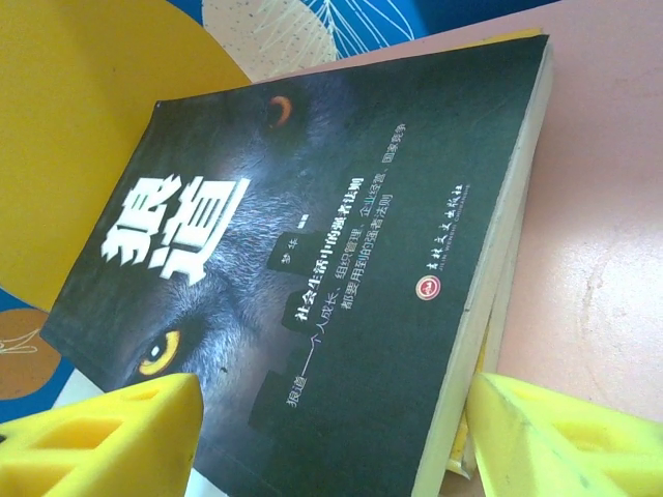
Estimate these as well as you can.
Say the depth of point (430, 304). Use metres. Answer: 0.101 m
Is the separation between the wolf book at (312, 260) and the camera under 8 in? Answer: Yep
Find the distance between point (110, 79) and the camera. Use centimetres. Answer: 22.5 cm
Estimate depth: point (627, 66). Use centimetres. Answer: 13.1 cm
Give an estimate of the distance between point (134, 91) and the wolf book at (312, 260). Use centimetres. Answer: 18.0 cm
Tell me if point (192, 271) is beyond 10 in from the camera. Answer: Nope
